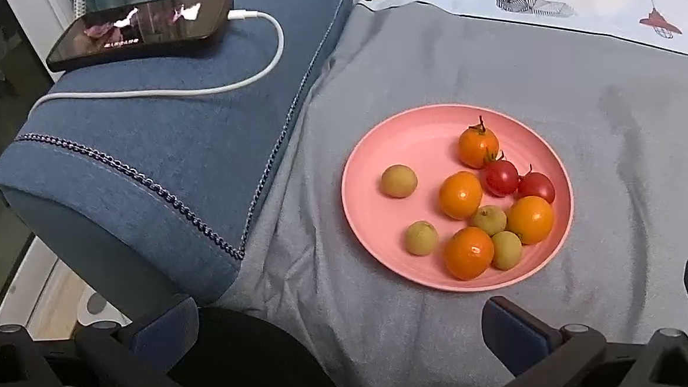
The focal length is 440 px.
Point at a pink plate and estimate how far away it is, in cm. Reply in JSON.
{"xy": [420, 139], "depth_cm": 41.1}
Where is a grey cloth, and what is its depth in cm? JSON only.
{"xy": [682, 154], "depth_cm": 36.6}
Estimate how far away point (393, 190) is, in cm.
36.6
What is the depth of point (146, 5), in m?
0.327
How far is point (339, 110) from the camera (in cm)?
44.0
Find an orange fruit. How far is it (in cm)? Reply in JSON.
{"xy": [460, 192], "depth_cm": 33.9}
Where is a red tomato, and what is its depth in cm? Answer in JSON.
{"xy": [502, 179], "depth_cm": 35.2}
